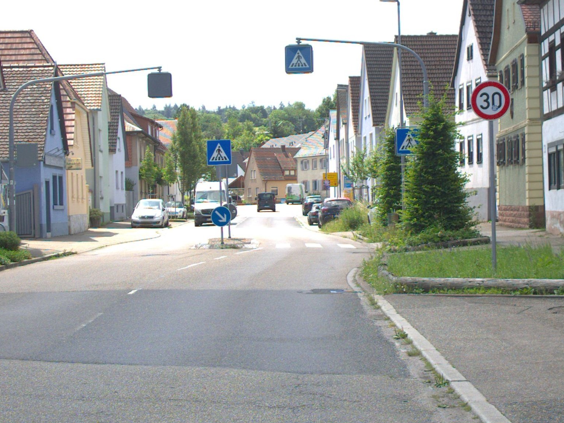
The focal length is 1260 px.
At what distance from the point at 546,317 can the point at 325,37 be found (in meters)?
23.4

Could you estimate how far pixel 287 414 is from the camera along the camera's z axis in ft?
29.0

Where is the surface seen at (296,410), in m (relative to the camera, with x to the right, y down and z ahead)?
(0.11, 1.41, 9.01)

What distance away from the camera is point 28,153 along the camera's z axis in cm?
4190

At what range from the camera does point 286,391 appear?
9931 millimetres

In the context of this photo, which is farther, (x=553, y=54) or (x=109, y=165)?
(x=109, y=165)

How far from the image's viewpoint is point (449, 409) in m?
9.32

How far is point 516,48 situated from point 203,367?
3864cm

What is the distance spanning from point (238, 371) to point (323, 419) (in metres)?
2.27

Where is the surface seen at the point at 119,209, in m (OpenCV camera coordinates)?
(-10.24, -0.13, 79.64)

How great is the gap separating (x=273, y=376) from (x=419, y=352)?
2.25m

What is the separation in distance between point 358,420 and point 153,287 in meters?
12.0

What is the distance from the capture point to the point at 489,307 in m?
16.5

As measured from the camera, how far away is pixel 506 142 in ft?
175

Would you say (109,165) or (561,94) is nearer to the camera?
(561,94)

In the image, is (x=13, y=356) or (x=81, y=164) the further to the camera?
(x=81, y=164)

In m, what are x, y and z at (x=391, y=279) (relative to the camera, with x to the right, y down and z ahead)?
(1.84, 1.13, 21.35)

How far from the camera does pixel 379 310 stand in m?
16.9

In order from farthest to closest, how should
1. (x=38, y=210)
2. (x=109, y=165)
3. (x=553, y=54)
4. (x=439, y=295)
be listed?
(x=109, y=165), (x=38, y=210), (x=553, y=54), (x=439, y=295)

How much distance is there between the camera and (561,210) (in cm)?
3767

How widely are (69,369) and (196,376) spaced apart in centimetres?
126

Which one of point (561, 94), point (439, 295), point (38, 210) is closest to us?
point (439, 295)

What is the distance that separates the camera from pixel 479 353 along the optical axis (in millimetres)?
11999
